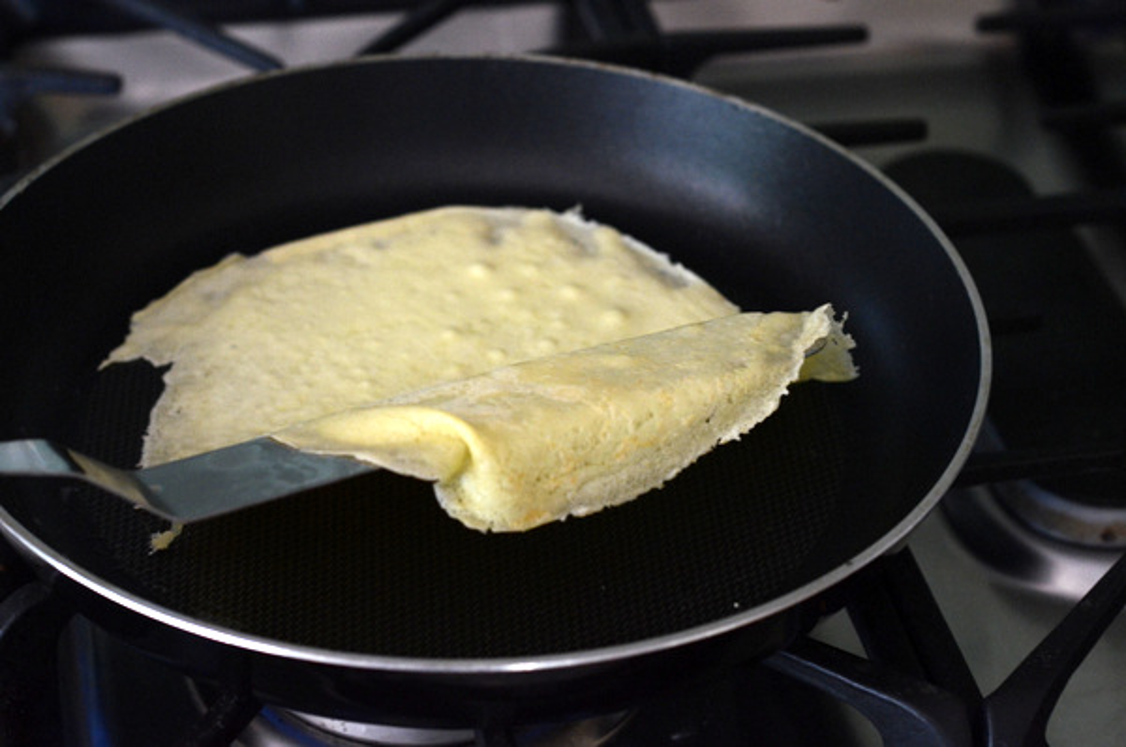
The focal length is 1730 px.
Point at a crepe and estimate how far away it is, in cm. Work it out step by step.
Position in the image: (471, 359)
Edges: (111, 353), (854, 370)
Apparent span = √((854 - 111)² + (370 - 353)²) = 743 px
Actual span ≈ 19.5 cm
Depth = focal length × actual span / apparent span = 1730 × 19.5 / 743 = 45.4 cm
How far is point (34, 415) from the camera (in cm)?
44.5
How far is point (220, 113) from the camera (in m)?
0.51
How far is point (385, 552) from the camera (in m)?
0.41
